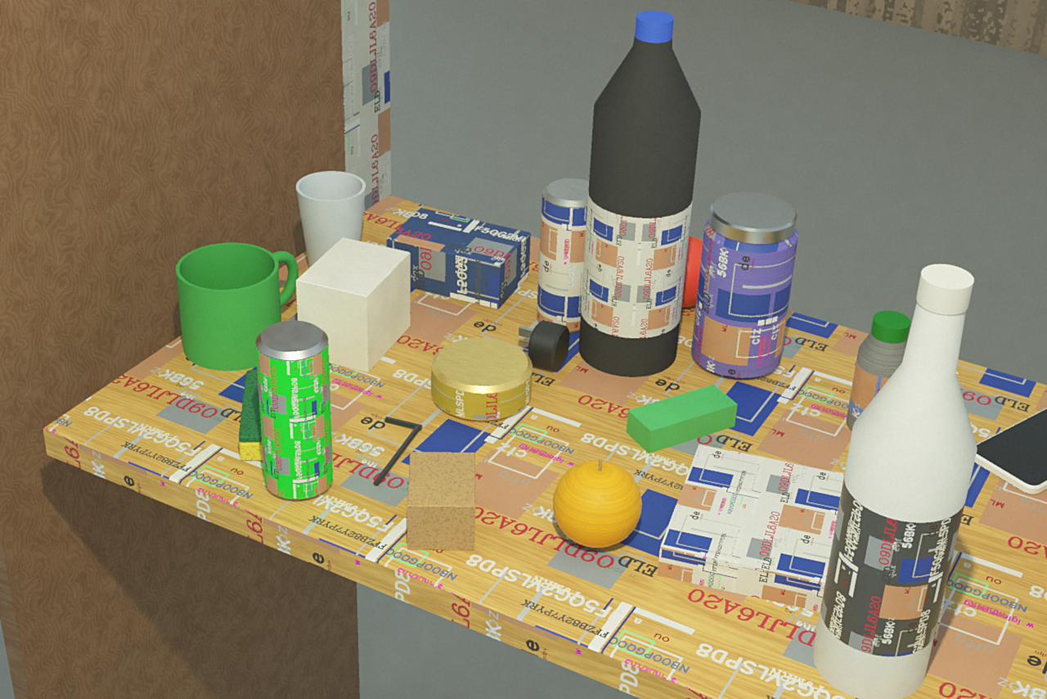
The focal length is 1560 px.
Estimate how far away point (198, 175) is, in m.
1.455
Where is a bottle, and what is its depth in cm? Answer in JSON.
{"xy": [639, 208], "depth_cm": 127.6}
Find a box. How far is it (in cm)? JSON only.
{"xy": [357, 300], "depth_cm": 131.8}
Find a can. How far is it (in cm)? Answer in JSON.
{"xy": [562, 252], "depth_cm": 137.4}
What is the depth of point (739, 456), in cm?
122.2
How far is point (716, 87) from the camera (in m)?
4.001
